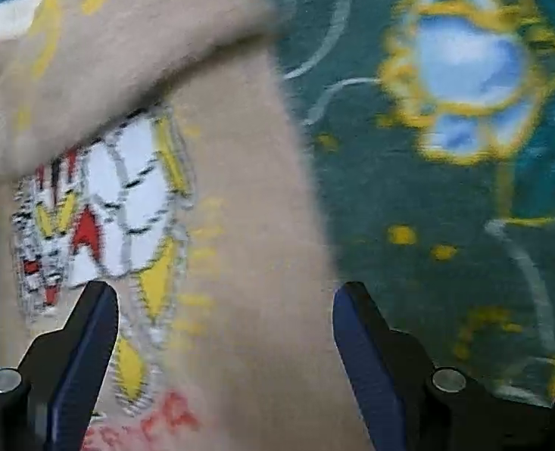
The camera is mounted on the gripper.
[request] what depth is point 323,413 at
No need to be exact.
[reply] 17 cm
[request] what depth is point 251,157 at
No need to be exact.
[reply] 21 cm
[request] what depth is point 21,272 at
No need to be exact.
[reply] 31 cm
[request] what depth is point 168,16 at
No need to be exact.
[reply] 21 cm
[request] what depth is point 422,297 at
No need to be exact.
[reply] 18 cm
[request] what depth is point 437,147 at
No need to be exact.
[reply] 18 cm
